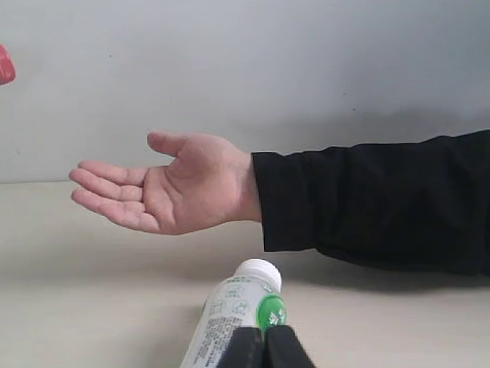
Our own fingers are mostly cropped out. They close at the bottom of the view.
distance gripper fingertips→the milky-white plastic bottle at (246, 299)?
Roughly 23.4 centimetres.
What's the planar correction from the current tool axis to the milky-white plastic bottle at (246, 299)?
0.7 centimetres to the left, 10.0 centimetres down.
